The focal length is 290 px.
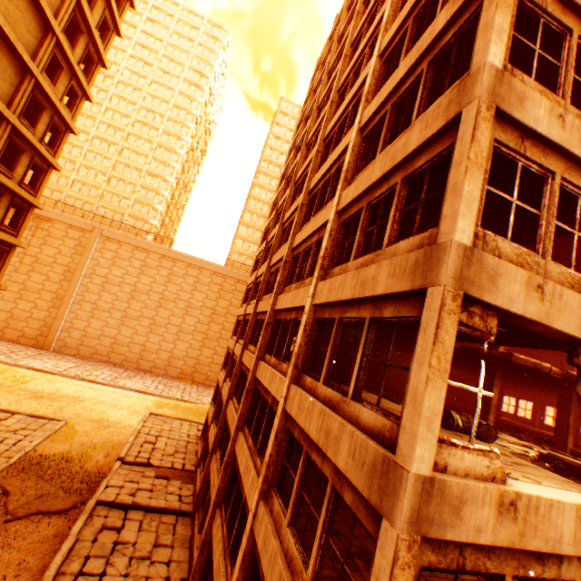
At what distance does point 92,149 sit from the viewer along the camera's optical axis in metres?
52.0

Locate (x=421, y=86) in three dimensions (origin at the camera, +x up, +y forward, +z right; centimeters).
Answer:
(460, 655, 296)

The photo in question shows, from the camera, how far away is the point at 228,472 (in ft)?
39.7

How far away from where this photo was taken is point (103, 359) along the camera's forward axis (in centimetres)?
4147

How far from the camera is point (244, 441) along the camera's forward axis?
36.8 feet

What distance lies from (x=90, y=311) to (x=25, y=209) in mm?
26455

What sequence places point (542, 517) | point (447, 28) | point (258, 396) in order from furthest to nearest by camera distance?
1. point (258, 396)
2. point (447, 28)
3. point (542, 517)

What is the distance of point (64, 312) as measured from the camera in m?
40.4

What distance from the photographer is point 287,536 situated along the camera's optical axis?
5.95 m

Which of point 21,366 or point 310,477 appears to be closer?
point 310,477

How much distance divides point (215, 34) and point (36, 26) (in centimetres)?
5999

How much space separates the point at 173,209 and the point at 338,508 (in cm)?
6701

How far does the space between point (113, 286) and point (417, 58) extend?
152 ft

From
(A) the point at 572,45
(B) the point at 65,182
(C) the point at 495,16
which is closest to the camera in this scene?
(C) the point at 495,16

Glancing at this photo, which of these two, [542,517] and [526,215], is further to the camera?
[526,215]

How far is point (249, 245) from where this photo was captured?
58625 mm

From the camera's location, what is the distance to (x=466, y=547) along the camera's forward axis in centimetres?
369

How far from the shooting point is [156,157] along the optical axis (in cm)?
5500

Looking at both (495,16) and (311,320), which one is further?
(311,320)

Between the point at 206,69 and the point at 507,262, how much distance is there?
7417 cm

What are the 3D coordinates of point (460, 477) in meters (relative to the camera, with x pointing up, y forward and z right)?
(-2.41, 3.75, 2.20)

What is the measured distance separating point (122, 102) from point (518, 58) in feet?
221

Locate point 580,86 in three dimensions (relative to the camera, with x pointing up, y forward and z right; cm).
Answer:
(479, 682, 681)
